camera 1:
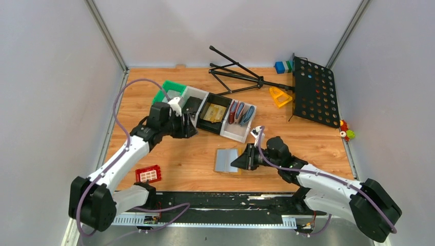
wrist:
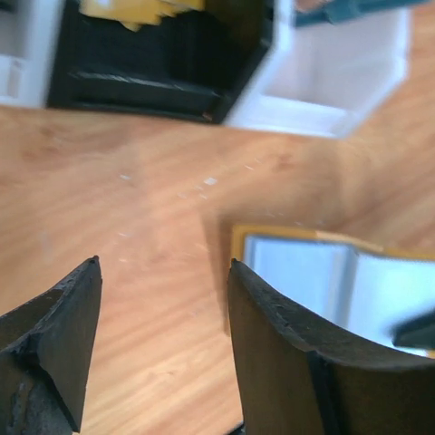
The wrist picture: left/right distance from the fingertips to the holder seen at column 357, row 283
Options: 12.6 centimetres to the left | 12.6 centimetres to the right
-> 12.6 centimetres to the right
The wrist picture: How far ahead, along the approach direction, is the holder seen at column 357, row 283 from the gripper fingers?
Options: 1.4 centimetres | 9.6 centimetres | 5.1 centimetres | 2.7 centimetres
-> 5.1 centimetres
